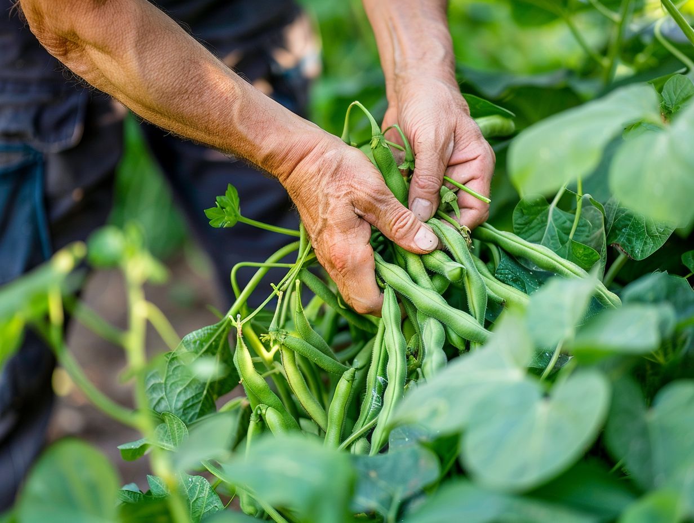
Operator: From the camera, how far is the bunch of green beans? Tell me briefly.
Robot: The depth is 26.0 inches.
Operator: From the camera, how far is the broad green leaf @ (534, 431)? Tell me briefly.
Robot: The depth is 16.1 inches.
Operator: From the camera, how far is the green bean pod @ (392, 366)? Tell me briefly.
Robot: The depth is 22.8 inches.
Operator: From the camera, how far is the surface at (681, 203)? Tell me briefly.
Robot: The depth is 17.0 inches.
